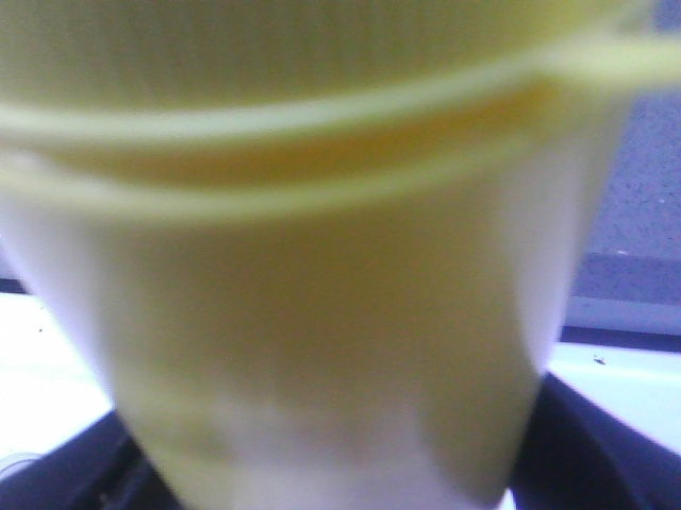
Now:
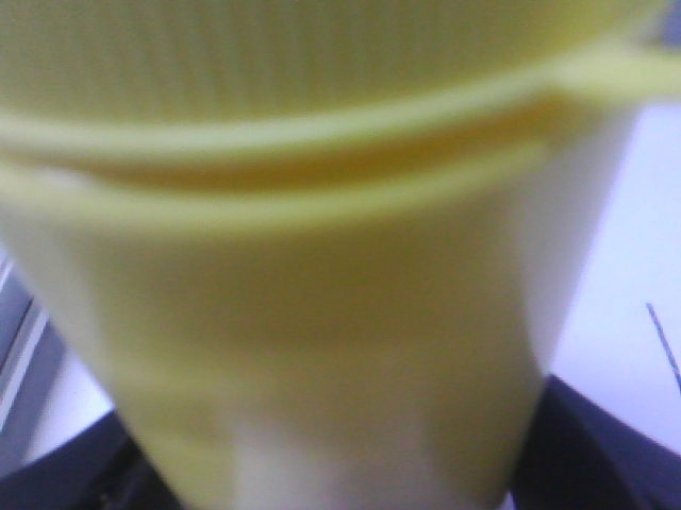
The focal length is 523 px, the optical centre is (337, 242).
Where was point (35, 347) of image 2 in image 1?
out of view
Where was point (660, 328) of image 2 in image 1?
out of view
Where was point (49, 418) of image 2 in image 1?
out of view
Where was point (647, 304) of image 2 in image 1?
out of view
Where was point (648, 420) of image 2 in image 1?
out of view
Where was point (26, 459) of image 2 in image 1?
out of view
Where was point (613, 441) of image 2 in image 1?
on the gripper
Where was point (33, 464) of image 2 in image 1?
on the gripper
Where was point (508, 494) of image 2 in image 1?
on the gripper
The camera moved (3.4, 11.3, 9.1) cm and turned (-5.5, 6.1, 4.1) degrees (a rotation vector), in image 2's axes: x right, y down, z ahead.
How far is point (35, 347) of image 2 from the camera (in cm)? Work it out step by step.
In image 1: out of view, so can't triangulate
Depth ≈ 16.8 cm
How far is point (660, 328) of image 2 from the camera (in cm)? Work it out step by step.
In image 1: out of view, so can't triangulate
Depth ≈ 19.3 cm
